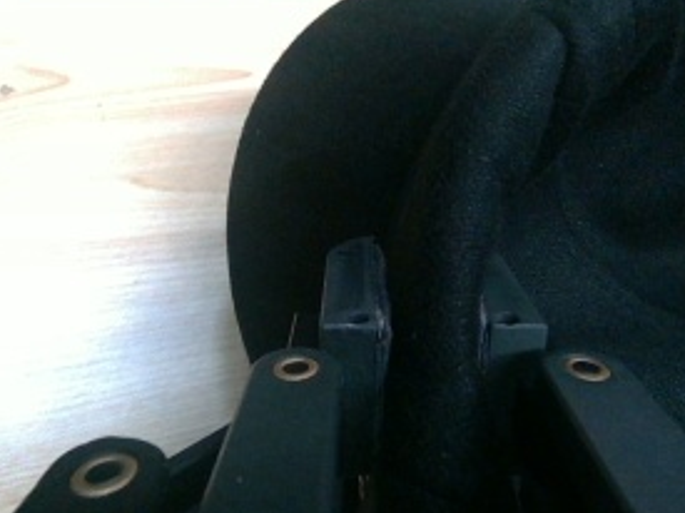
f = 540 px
Input: Between the point at (x=618, y=277) and the point at (x=125, y=399), how far is it? (in centimeters)
Output: 16 cm
Input: Estimate depth: the point at (x=110, y=287). (in centimeters)
Output: 18 cm
Input: Locate the brim and estimate the distance from the camera (centimeters).
Output: (x=322, y=145), 14 cm
